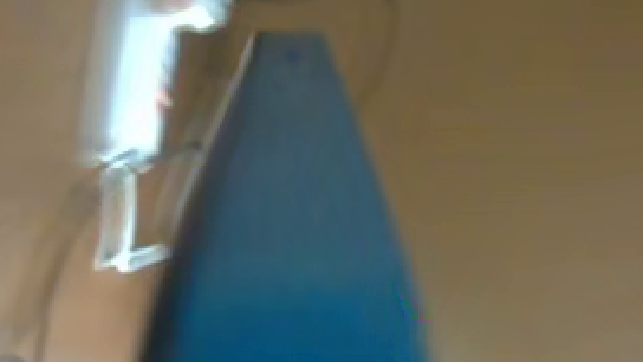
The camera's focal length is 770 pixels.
[request] how far away is point (450, 240) from the camera in this shot
Give it in cm.
[reply] 79 centimeters
[request] Which one's further back, point (490, 318) or point (140, 62)?
[reply] point (490, 318)
[request] Work out whether point (72, 48) or point (523, 164) is the more distant one.
[reply] point (523, 164)
[request] Is point (117, 98) in front of point (521, 299), as seen from the camera?
[reply] yes
[request] Estimate, in the real 3D scene, the distance from point (450, 240) to point (140, 62). Give it in cm.
[reply] 37 centimeters
[request] What's the length of the vector from point (117, 98) to point (523, 164)? Give it in cm.
[reply] 40 centimeters
